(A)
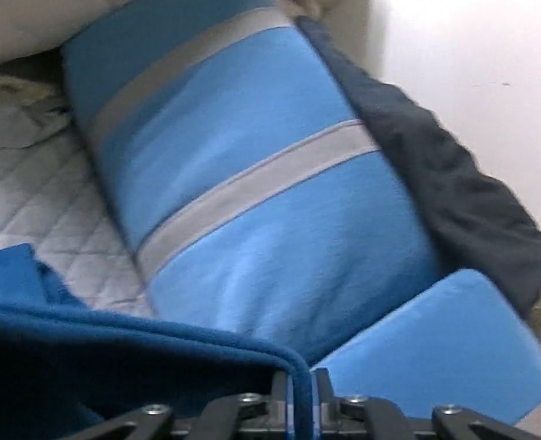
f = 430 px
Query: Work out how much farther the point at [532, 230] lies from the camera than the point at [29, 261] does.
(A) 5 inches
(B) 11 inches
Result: (A)
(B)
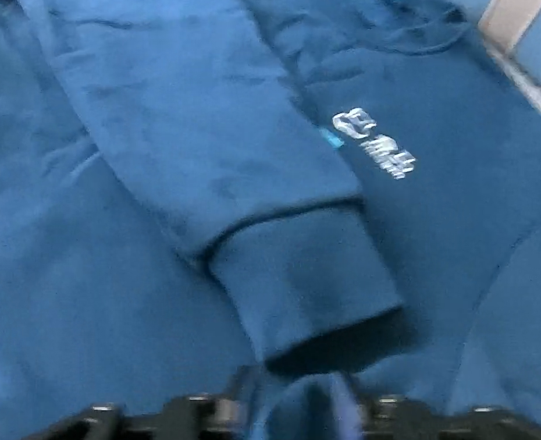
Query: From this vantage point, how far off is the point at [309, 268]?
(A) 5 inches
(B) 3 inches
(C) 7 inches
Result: (C)
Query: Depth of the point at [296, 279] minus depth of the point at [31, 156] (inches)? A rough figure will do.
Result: -2 inches
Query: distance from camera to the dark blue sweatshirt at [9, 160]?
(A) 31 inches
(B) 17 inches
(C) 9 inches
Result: (C)
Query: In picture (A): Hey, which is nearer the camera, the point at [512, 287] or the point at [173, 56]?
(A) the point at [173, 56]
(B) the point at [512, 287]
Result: (B)
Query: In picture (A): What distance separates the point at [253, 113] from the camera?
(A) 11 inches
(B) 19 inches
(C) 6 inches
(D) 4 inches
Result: (B)
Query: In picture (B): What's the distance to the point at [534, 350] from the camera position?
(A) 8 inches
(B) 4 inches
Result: (A)
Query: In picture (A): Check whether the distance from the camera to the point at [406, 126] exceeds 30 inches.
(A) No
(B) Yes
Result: (A)
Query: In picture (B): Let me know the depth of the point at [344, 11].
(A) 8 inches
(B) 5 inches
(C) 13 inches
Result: (C)
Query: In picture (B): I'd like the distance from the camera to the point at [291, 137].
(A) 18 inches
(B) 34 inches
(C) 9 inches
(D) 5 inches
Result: (C)
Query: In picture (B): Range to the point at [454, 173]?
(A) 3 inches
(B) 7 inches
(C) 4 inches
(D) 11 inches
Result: (D)
